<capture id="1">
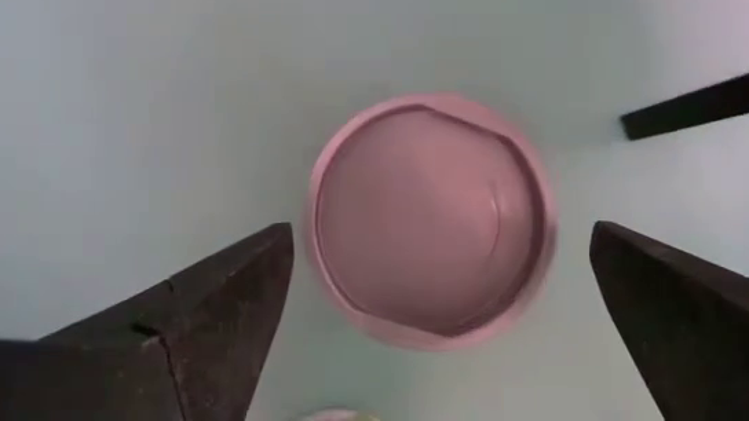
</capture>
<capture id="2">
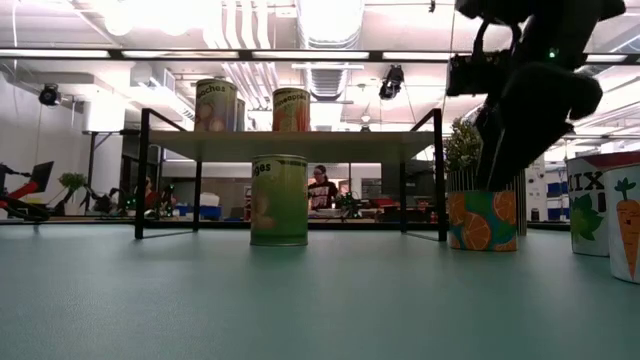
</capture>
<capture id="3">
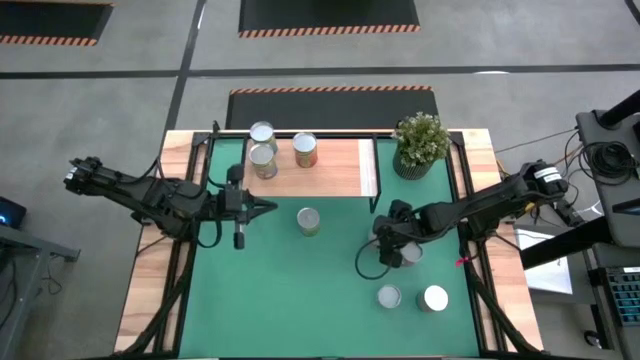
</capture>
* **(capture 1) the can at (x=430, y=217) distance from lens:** 0.117 m.
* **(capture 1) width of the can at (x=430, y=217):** 0.064 m.
